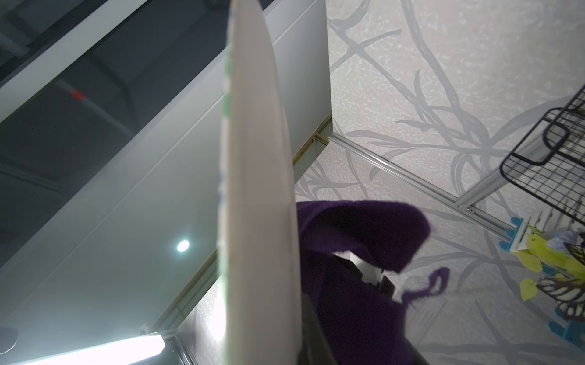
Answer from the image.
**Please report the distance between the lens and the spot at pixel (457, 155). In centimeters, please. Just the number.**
60.2

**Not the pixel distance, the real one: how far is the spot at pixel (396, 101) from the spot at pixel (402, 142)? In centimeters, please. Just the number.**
16.2

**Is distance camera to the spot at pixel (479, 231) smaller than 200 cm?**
yes

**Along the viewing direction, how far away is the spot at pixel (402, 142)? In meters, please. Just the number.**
0.716

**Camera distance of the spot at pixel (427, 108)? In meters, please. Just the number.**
0.562

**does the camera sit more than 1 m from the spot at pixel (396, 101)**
no

